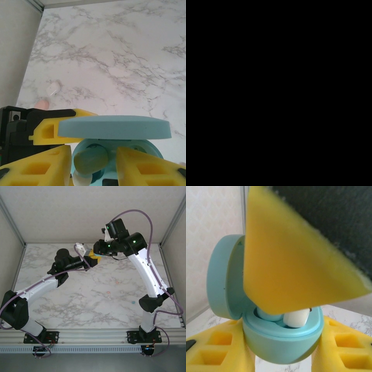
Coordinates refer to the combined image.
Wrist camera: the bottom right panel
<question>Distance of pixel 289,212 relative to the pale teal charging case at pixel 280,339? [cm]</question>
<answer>~4.5 cm</answer>
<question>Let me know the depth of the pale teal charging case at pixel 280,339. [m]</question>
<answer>~0.058 m</answer>
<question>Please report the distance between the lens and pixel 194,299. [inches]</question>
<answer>~22.3 in</answer>
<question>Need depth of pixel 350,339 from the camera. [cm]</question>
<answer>~6.7 cm</answer>
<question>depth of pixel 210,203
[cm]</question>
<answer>~52.1 cm</answer>
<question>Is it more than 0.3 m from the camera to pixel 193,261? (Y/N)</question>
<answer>Y</answer>
